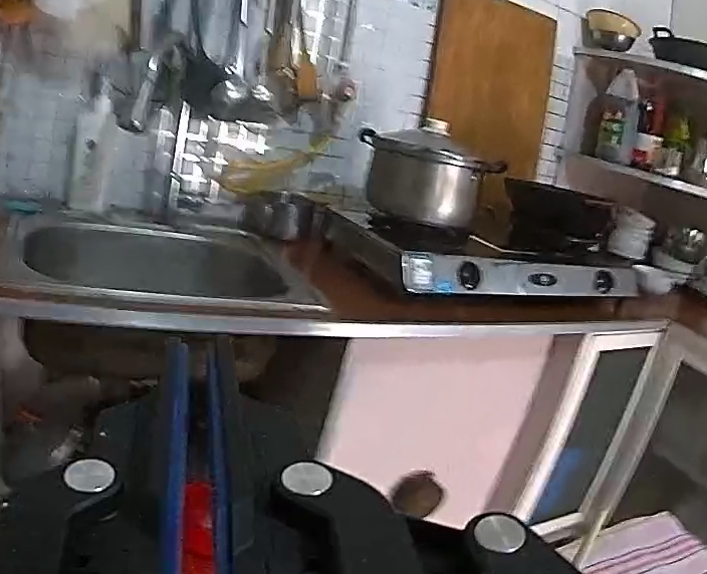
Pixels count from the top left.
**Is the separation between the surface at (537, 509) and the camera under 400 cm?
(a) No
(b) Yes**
b

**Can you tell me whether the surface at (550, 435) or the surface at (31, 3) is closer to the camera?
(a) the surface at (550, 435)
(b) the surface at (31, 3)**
b

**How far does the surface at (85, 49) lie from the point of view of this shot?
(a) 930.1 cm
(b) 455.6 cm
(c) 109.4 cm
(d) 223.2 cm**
c

